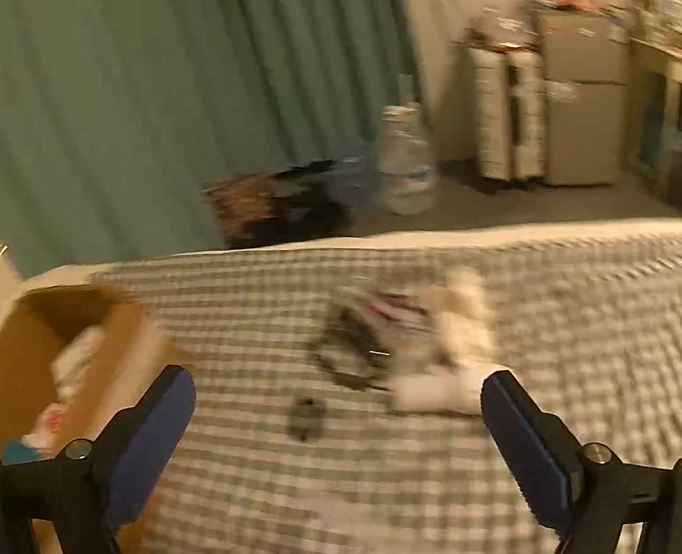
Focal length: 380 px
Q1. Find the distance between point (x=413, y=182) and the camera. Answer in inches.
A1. roughly 57.7 inches

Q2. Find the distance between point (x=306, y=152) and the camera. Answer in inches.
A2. roughly 81.2 inches

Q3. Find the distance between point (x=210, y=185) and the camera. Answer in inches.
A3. roughly 62.2 inches

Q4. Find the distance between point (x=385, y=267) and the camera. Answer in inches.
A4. roughly 16.8 inches

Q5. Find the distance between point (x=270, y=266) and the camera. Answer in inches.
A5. roughly 18.4 inches

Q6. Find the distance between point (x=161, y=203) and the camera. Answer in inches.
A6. roughly 46.6 inches

